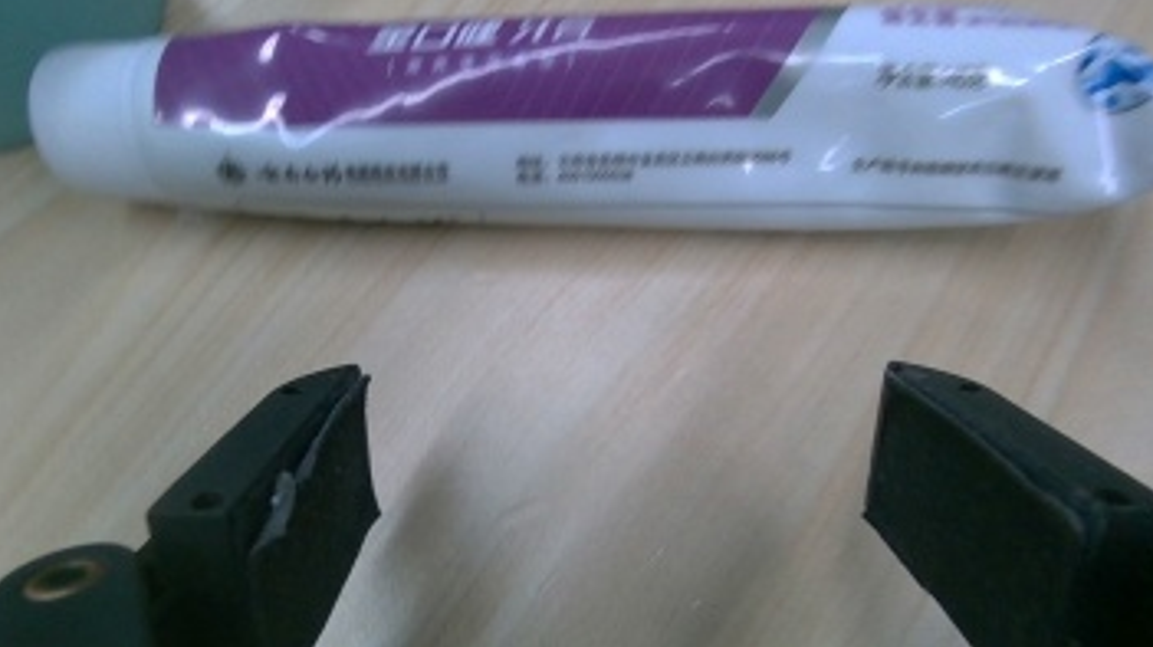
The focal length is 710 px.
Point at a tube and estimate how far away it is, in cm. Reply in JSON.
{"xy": [888, 116], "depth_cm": 11.6}
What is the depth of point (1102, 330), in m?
0.13
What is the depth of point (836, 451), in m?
0.12
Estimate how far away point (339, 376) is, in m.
0.09
